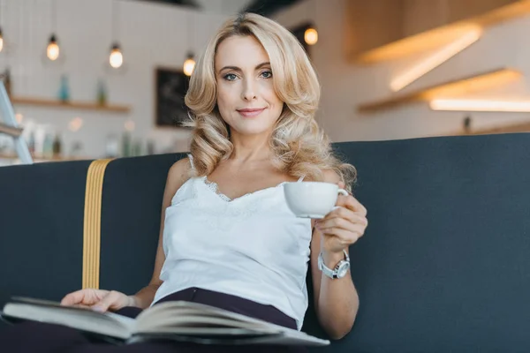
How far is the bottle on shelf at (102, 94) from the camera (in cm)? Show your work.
Edges: (102, 80), (101, 105)
Physical span ≈ 24.6 cm
Apparent span = √((102 − 101)² + (105 − 80)²) = 25 px
Focal length ≈ 650 px
Distance from the camera = focal length × physical span ÷ apparent span = 650 × 24.6 ÷ 25 = 639.6 cm
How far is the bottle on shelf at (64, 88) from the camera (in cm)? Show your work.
Edges: (64, 74), (64, 102)
Physical span ≈ 25.7 cm
Apparent span = 102 − 74 = 28 px
Distance from the camera = focal length × physical span ÷ apparent span = 650 × 25.7 ÷ 28 = 596.6 cm
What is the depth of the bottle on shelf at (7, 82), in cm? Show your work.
Edges: (6, 68), (9, 96)
Physical span ≈ 25.9 cm
Apparent span = √((9 − 6)² + (96 − 68)²) = 28 px
Distance from the camera = focal length × physical span ÷ apparent span = 650 × 25.9 ÷ 28 = 601.2 cm
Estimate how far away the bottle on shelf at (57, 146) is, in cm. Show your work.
Edges: (57, 132), (57, 157)
Physical span ≈ 23.1 cm
Apparent span = 157 − 132 = 25 px
Distance from the camera = focal length × physical span ÷ apparent span = 650 × 23.1 ÷ 25 = 600.6 cm
